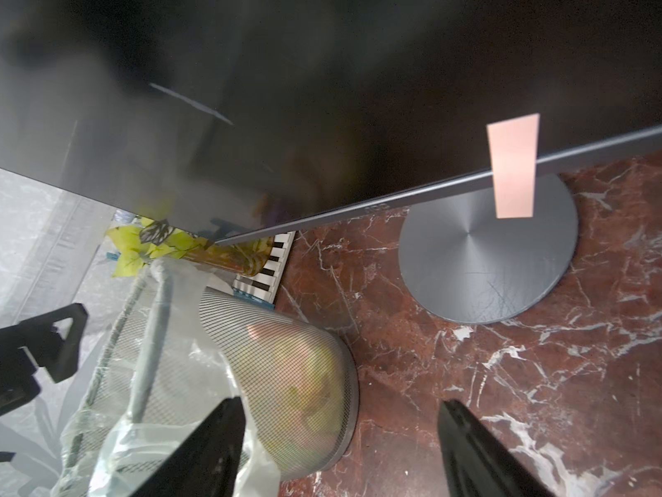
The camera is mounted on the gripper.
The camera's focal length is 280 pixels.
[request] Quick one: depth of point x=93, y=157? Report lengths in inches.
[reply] 9.0 inches.
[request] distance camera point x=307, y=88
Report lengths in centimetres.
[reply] 12.7 centimetres.
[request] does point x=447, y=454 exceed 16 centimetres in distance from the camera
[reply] No.
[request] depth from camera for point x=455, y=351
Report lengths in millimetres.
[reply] 311 millimetres.
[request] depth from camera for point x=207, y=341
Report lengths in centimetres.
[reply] 23.1 centimetres.
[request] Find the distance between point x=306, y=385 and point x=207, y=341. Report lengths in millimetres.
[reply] 155 millimetres.
